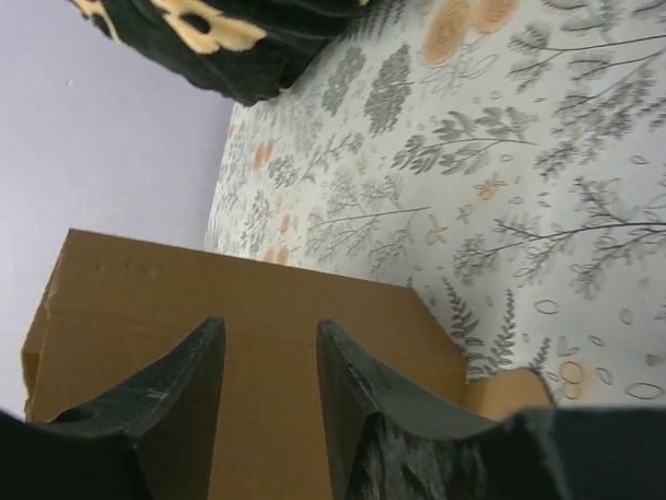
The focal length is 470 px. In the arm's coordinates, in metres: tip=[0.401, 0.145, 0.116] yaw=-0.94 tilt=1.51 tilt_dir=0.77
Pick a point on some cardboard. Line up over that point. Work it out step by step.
Cardboard: pixel (133, 290)
Spot straight below the gripper: (531, 370)
Offset right in the picture ≈ -0.047 m
Offset up in the picture ≈ 0.028 m
Picture right, in the arm's axes = (cos(yaw), sin(yaw)) = (cos(-0.94), sin(-0.94)) = (0.590, -0.808)
Picture up, in the arm's axes = (-sin(yaw), cos(yaw)) = (0.808, 0.590)
Move = offset right × picture right + offset up × picture up = -0.047 × (0.590, -0.808) + 0.028 × (0.808, 0.590) = (-0.005, 0.054) m
New position = tip + move = (0.401, 0.145) + (-0.005, 0.054) = (0.396, 0.199) m
Distance to move = √((-0.005)² + 0.054²) = 0.054 m
Lined up before the move (within 0.02 m)? 0.054 ≥ 0.02, so no
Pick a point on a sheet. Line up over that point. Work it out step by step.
Sheet: pixel (485, 163)
Spot straight below the gripper: (531, 370)
Offset right in the picture ≈ 0.009 m, ignoring height (the point only appears left of the landing spot because of the viewpoint)
Offset up in the picture ≈ 0.102 m
Picture right, in the arm's axes = (cos(yaw), sin(yaw)) = (cos(-0.94), sin(-0.94)) = (0.590, -0.808)
Picture up, in the arm's axes = (-sin(yaw), cos(yaw)) = (0.808, 0.590)
Move = offset right × picture right + offset up × picture up = 0.009 × (0.590, -0.808) + 0.102 × (0.808, 0.590) = (0.088, 0.053) m
New position = tip + move = (0.401, 0.145) + (0.088, 0.053) = (0.489, 0.198) m
Distance to move = √(0.088² + 0.053²) = 0.103 m
Lined up before the move (within 0.02 m)? 0.103 ≥ 0.02, so no
